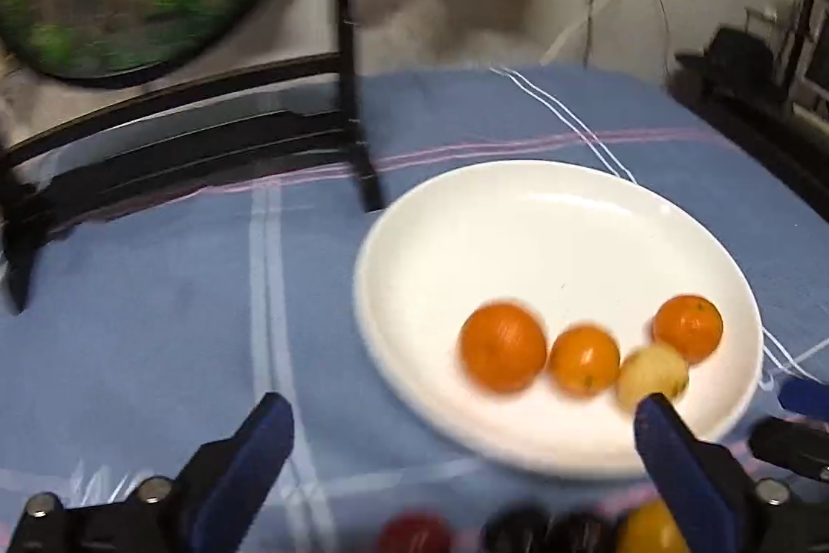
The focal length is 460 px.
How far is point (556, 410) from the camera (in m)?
0.225
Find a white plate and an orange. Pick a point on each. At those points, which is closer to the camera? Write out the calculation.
White plate: pixel (571, 242), depth ≈ 32.2 cm
Orange: pixel (501, 343), depth ≈ 20.8 cm
Compare the depths: 20.8 < 32.2
Closer: orange
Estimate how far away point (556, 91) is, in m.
0.507
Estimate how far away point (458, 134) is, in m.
0.423
